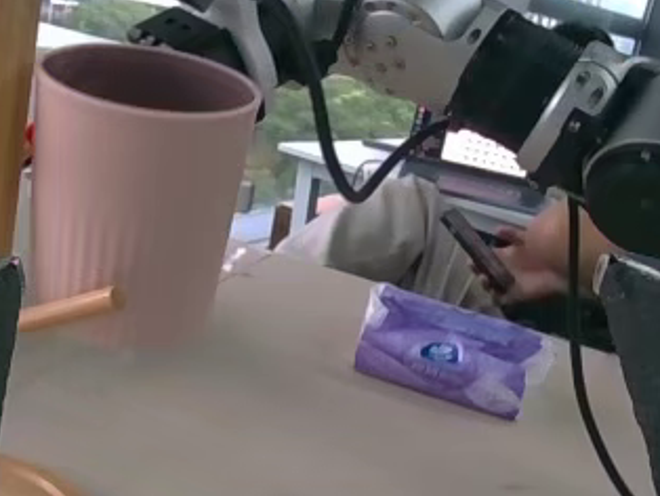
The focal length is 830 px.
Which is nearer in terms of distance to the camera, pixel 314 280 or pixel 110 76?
pixel 110 76

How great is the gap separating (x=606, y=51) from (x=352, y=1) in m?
0.118

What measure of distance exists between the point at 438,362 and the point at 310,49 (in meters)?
0.281

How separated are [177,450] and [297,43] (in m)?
0.228

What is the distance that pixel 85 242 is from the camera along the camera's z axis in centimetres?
28.6

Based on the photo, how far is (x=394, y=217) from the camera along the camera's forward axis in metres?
1.288

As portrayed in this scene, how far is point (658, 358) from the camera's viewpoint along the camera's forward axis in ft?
0.305

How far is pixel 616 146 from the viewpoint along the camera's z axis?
1.190 feet

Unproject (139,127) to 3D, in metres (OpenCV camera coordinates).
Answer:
(-0.064, -0.041, 0.273)

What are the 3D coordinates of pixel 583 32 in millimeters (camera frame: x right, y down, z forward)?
(120, -103, 407)

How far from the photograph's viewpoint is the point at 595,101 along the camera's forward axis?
0.378 metres

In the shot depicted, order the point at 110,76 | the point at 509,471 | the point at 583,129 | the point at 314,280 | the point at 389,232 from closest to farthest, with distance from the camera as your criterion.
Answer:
the point at 110,76 < the point at 583,129 < the point at 509,471 < the point at 314,280 < the point at 389,232

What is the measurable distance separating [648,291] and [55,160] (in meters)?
0.230

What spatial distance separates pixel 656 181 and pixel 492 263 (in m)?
0.815

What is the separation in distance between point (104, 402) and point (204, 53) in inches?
8.84

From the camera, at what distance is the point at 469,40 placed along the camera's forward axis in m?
0.390

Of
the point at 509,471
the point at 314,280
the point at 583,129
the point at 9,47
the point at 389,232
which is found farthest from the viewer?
the point at 389,232

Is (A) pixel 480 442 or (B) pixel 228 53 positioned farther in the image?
(A) pixel 480 442

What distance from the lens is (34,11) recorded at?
0.265 m

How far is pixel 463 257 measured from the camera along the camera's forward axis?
49.38 inches

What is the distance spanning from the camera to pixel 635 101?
375mm

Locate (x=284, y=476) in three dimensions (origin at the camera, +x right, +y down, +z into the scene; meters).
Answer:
(-0.025, 0.124, 0.453)

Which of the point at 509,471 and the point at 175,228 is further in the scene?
the point at 509,471
